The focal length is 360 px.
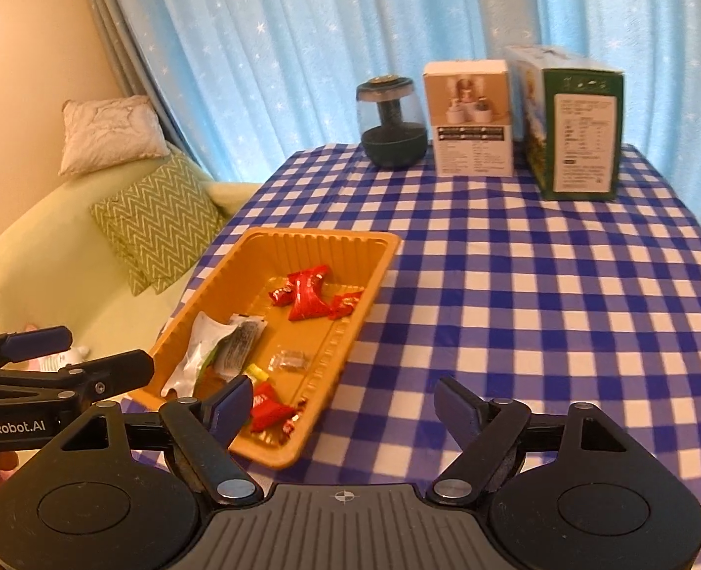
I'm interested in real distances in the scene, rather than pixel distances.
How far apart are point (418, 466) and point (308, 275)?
0.808 feet

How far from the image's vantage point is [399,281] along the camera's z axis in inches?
17.18

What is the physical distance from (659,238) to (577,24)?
49.3cm

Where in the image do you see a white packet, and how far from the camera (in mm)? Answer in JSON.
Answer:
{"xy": [196, 352], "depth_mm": 368}

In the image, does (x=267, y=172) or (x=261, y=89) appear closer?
(x=261, y=89)

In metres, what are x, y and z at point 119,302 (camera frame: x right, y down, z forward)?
(-0.825, 0.058, 1.139)

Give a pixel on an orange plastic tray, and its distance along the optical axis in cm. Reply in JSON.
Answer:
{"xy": [370, 247], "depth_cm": 41.4}

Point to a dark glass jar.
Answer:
(391, 122)

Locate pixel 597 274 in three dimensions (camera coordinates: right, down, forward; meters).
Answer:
(0.292, -0.015, 0.366)

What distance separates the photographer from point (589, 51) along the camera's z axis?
1.681 ft

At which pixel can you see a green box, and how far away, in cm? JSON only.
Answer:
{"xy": [574, 124], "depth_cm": 39.6}

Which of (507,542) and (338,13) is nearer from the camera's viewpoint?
(507,542)

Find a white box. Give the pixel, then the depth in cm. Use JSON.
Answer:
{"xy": [473, 119], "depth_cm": 51.5}

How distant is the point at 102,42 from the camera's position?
108.4cm

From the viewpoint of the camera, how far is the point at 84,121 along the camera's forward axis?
1.04 m

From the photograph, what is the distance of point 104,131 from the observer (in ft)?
3.47

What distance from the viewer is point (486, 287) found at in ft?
1.30

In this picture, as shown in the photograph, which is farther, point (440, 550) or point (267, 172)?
point (267, 172)

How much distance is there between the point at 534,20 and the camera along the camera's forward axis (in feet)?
1.66

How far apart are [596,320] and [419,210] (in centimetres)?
30.0

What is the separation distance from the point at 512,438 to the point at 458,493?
0.079 feet

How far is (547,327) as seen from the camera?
33.8 cm
